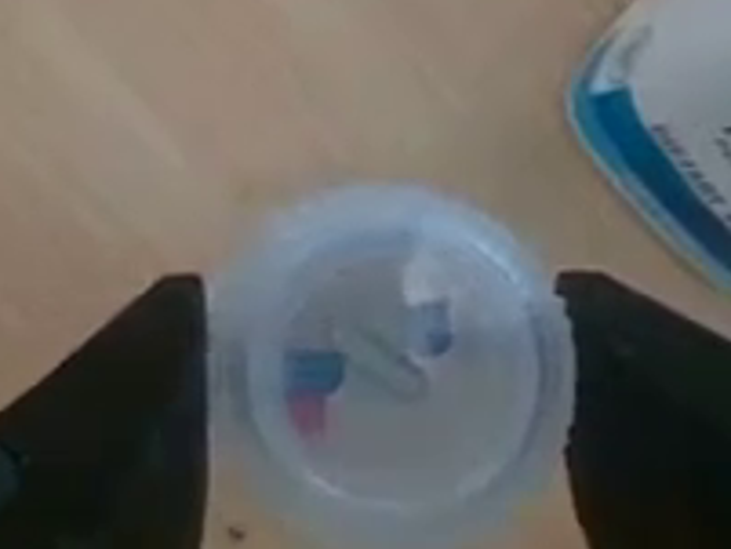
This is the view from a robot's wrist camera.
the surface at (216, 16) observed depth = 6.2 in
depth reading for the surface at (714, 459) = 3.1 in
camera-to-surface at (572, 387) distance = 4.0 in
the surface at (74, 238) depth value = 6.0 in
